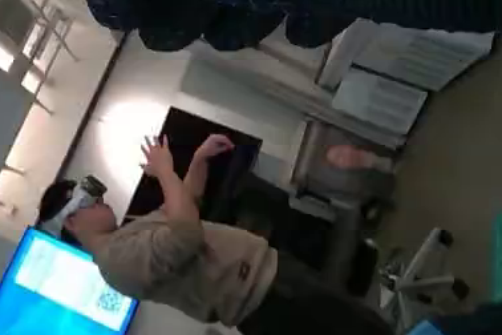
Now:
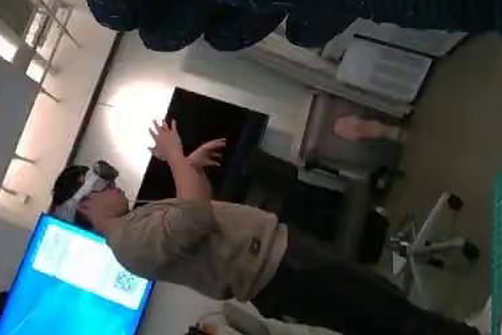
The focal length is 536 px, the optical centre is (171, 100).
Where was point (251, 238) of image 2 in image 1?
[240, 262]
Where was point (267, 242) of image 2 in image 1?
[256, 267]
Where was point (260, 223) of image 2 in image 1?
[250, 247]
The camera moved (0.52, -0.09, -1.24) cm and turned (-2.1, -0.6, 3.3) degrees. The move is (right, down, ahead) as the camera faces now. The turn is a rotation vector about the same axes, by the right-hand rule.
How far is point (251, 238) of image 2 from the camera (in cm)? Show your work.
In image 1: (240, 262)
Lens distortion: small
Corrected for the turn = (240, 262) rotated by (2.1, 0.6, -3.3) degrees = (254, 237)
Parallax in x = 254 - 251 = 3 px, too small to triangulate
Estimated depth ~ 144.1 cm
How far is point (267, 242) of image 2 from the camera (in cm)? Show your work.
In image 1: (256, 267)
Lens distortion: small
Corrected for the turn = (256, 267) rotated by (2.1, 0.6, -3.3) degrees = (270, 241)
Parallax in x = 270 - 267 = 3 px, too small to triangulate
Estimated depth ~ 142.7 cm
